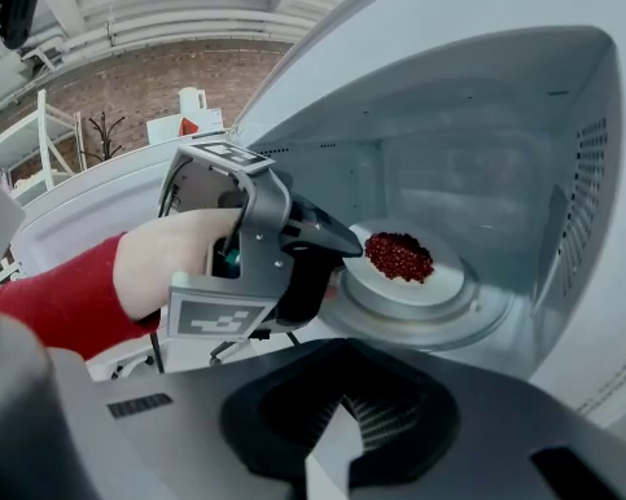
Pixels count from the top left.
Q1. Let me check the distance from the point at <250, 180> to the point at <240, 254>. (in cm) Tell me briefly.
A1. That's roughly 4.9 cm.

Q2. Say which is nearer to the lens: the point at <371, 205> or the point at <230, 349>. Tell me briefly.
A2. The point at <371, 205> is closer.

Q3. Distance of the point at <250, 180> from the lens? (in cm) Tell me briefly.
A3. About 12.2 cm from the camera.

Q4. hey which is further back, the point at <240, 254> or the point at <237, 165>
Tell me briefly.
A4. My answer is the point at <237, 165>.

